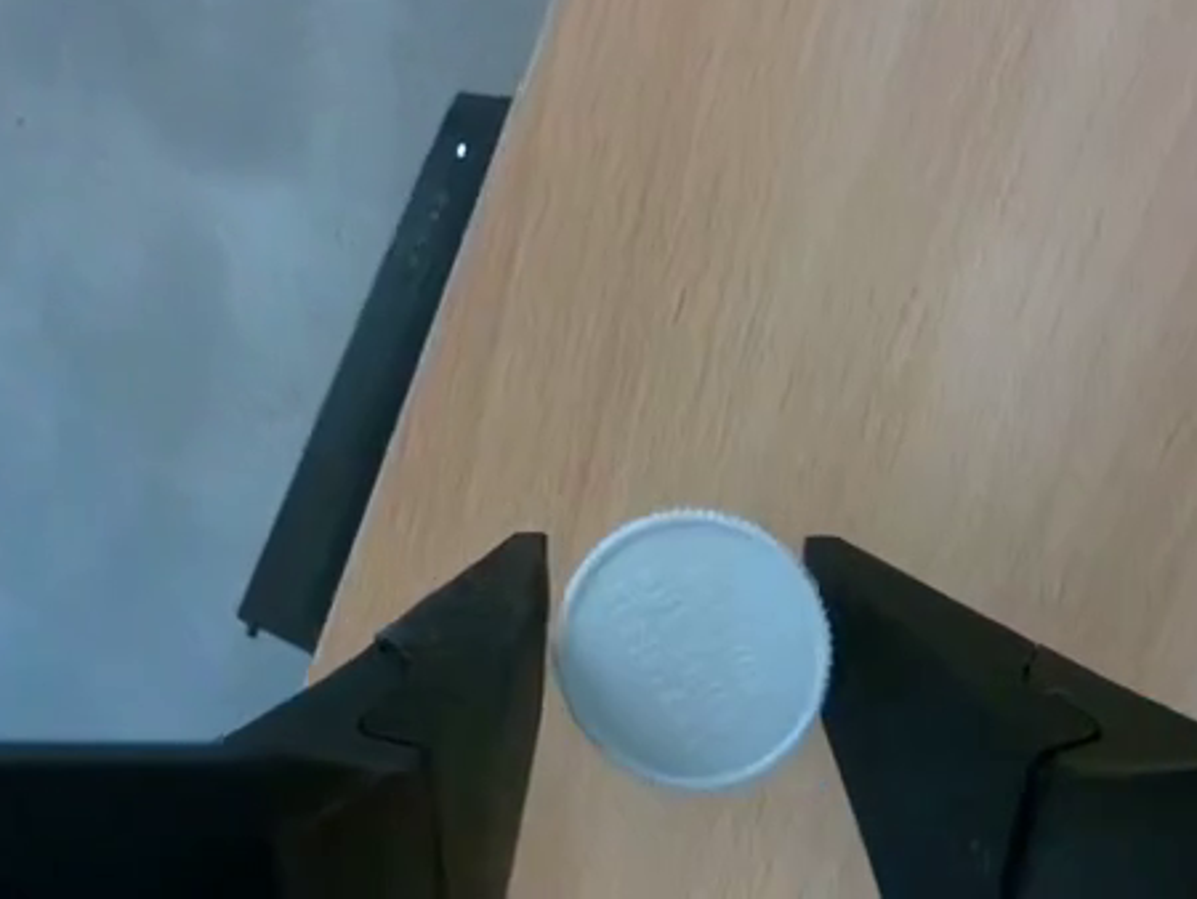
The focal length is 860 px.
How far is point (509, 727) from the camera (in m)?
0.079
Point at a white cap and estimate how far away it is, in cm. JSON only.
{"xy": [692, 644], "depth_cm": 7.1}
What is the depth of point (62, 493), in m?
1.090
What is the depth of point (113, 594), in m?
1.059
